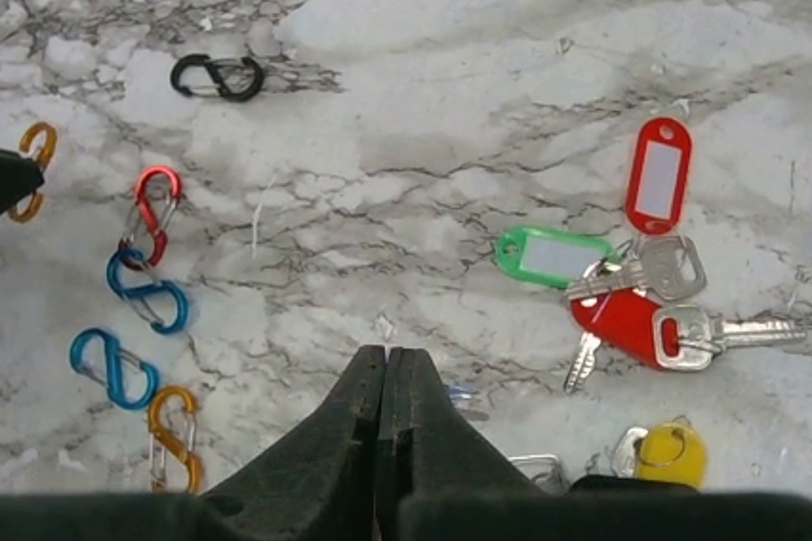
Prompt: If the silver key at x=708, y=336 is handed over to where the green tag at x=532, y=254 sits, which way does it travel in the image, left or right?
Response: left

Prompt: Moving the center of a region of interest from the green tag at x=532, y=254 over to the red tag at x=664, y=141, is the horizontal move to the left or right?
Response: right

